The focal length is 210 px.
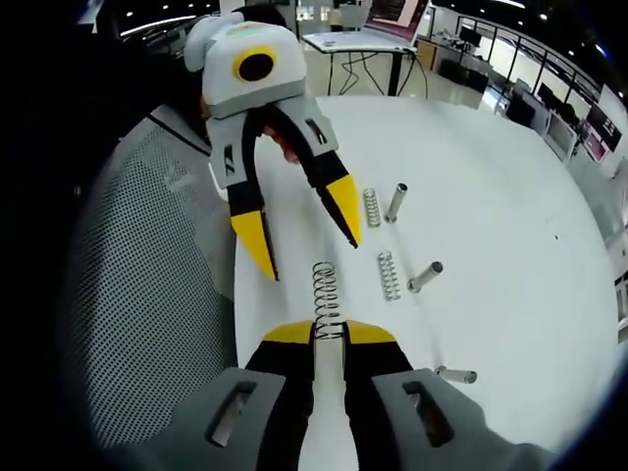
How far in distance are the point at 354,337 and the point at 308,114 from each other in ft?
0.49

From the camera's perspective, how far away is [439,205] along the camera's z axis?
261 mm

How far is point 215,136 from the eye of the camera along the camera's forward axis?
12.9cm

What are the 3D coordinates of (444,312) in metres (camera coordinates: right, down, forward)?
(0.133, 0.087, 0.185)

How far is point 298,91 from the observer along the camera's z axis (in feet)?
0.43

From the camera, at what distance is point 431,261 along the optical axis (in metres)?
0.22

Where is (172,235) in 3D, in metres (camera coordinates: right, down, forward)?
(-0.155, 0.003, 0.175)

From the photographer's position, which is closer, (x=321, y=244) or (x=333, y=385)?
(x=333, y=385)

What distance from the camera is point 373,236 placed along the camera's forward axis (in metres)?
0.24

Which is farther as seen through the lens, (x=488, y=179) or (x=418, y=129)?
(x=418, y=129)

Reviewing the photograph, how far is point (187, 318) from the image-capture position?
0.534 feet

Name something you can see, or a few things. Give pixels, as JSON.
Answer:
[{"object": "held spring", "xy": [327, 294]}]

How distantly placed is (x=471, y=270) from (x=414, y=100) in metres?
0.49

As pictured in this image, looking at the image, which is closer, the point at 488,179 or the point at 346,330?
the point at 346,330

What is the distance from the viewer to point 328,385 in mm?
156

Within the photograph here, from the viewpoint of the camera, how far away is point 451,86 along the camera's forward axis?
263.6 cm

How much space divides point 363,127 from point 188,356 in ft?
1.47

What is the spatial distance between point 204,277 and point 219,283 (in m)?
0.02
